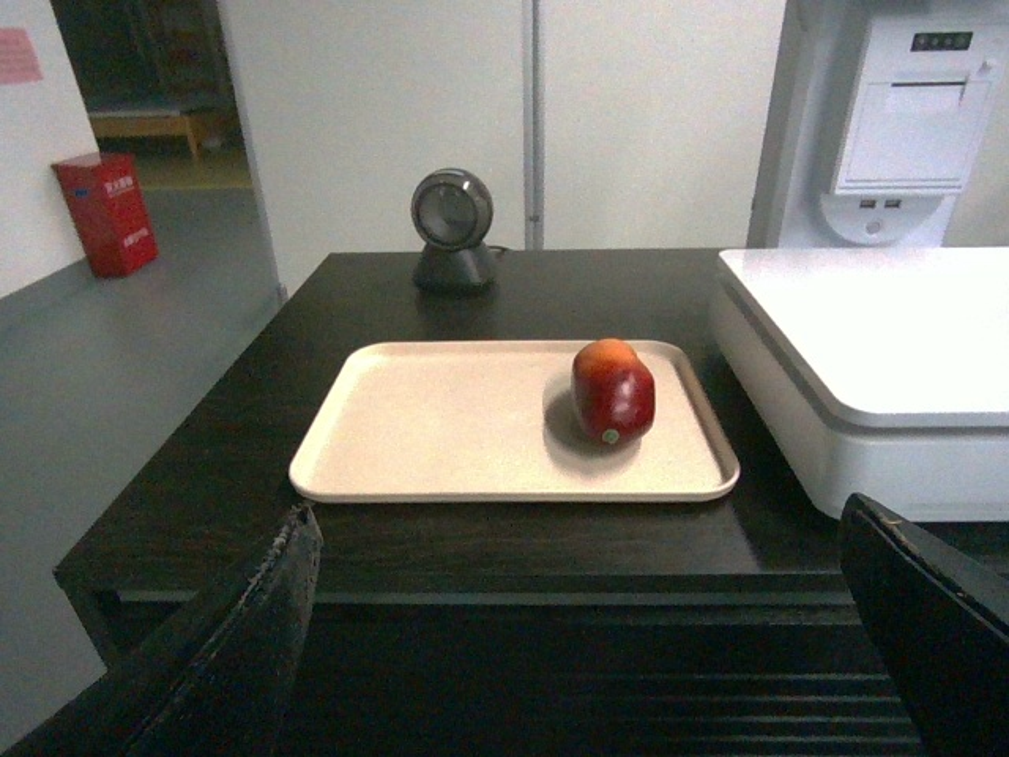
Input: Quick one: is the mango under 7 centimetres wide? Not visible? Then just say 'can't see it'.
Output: Yes
